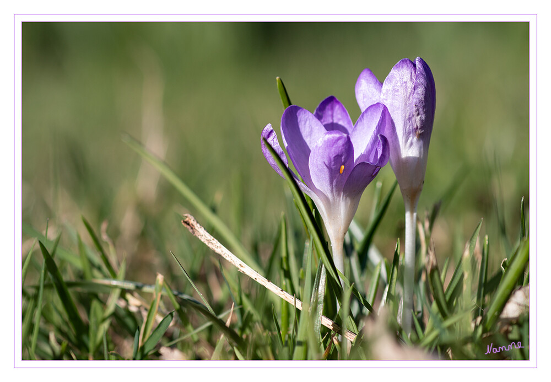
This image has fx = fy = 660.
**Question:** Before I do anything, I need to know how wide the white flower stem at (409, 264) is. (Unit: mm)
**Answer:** 3mm

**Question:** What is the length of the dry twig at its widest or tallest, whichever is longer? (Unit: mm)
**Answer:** 67mm

